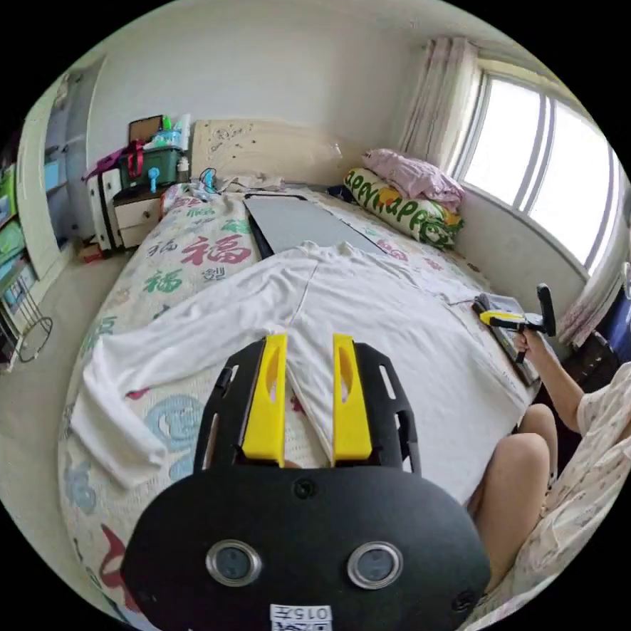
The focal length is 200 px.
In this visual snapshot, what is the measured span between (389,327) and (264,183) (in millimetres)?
2279

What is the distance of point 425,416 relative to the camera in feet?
1.28

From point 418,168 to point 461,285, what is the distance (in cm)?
137.9

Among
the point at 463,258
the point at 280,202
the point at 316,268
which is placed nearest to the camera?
the point at 316,268

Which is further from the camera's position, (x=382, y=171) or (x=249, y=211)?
(x=382, y=171)

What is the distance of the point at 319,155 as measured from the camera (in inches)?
93.70

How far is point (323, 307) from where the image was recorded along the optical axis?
0.62 metres

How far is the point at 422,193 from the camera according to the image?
168.7 cm

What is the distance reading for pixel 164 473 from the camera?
0.723ft

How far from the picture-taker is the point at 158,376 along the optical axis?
14.19 inches

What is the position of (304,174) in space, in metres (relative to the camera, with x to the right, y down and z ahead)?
(-0.146, -2.031, 2.490)

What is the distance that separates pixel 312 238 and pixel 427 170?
171.6 centimetres

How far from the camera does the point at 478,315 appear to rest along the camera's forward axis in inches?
37.85

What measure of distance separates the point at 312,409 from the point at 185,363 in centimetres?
31.6

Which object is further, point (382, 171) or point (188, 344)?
point (382, 171)

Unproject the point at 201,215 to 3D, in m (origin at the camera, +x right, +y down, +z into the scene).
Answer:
(-0.788, -0.718, 1.184)

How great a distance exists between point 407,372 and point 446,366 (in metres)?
0.16

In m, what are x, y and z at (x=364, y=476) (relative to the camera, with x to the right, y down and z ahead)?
(0.015, 0.047, 0.046)

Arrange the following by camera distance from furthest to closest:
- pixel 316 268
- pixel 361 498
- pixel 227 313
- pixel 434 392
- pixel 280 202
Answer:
pixel 280 202
pixel 316 268
pixel 227 313
pixel 434 392
pixel 361 498

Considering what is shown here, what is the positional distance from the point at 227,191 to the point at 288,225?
49.77 inches

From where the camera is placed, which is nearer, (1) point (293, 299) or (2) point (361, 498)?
(2) point (361, 498)

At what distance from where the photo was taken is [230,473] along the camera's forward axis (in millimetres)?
45

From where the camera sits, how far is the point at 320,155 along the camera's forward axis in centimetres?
238.8
